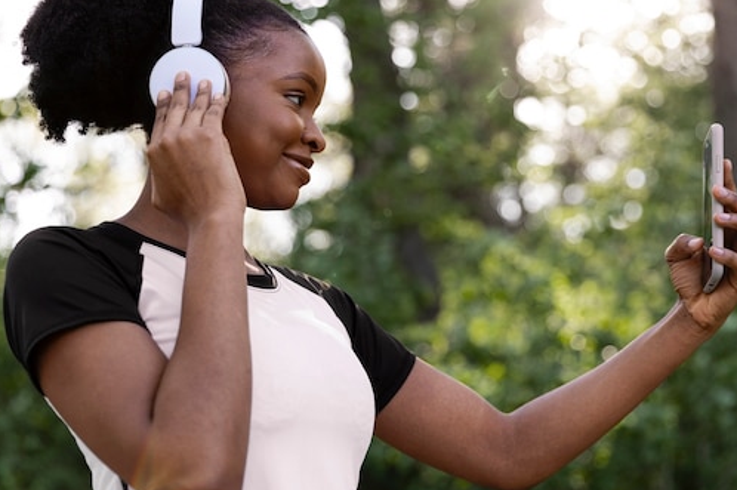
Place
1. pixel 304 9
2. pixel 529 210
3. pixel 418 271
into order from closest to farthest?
1. pixel 304 9
2. pixel 418 271
3. pixel 529 210

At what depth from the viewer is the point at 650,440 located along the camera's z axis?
558 cm

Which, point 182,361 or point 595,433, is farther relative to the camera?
point 595,433

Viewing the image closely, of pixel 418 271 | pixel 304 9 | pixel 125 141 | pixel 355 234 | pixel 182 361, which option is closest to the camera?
pixel 182 361

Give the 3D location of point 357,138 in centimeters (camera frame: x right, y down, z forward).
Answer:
(-6, -58, 713)

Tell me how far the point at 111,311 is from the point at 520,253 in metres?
5.06

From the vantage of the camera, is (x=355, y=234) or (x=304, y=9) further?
(x=355, y=234)

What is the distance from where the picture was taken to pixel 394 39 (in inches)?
294

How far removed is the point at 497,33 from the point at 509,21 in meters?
0.12

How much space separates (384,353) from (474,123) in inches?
231

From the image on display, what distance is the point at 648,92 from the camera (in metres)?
18.1

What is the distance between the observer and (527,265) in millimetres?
6418

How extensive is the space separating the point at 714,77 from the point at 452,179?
174cm

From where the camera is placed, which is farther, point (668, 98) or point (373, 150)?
point (668, 98)

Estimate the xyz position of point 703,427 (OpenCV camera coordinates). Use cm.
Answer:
(148, 80, 580)

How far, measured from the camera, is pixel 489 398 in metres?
5.48

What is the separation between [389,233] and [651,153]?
7748 mm

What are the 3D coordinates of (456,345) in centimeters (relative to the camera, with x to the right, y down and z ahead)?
(40, 46, 603)

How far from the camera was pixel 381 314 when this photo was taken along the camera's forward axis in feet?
21.9

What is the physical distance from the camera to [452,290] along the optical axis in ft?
24.0

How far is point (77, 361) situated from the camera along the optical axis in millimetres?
1644

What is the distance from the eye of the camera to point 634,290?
21.6 feet

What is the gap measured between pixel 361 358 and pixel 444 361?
12.5 feet
